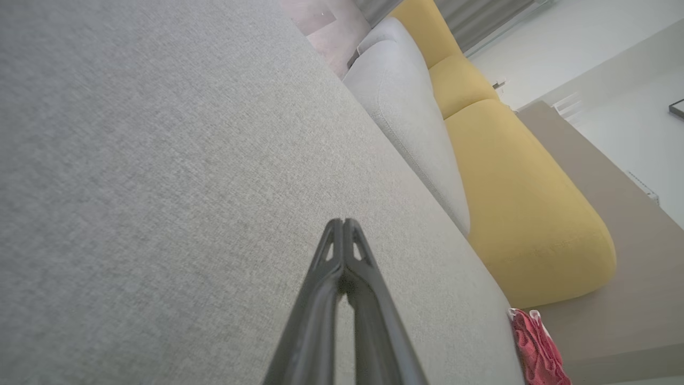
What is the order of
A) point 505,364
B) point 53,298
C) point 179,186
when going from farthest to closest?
point 505,364 > point 179,186 > point 53,298

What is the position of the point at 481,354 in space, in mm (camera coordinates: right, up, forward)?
(183, -198, 335)

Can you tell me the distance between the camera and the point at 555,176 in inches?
35.17

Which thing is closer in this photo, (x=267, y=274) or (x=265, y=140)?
(x=267, y=274)

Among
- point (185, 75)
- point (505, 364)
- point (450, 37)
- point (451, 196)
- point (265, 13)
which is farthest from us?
point (450, 37)

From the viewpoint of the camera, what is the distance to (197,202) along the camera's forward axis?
141mm

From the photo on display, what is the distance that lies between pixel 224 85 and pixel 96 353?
0.174m

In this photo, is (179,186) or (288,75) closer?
(179,186)

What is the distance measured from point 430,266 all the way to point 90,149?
321 mm

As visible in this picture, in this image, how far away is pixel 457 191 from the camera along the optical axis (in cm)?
87.7

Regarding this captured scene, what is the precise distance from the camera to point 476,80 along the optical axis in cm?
177.5

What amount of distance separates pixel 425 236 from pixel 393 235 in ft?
0.282

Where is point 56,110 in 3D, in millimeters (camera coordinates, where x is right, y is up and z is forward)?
(-129, 42, 110)

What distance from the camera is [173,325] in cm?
11.6

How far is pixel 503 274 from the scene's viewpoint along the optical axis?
2.729 ft

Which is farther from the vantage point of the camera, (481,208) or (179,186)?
(481,208)

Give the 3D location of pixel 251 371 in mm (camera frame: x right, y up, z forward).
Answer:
(-47, -87, 132)

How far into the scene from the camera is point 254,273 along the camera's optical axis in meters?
0.151

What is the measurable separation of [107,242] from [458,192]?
3.024 feet

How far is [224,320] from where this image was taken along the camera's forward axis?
0.131 meters

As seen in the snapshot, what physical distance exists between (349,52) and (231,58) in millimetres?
2038

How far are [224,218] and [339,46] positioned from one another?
1.989m

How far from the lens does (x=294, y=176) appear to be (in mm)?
205
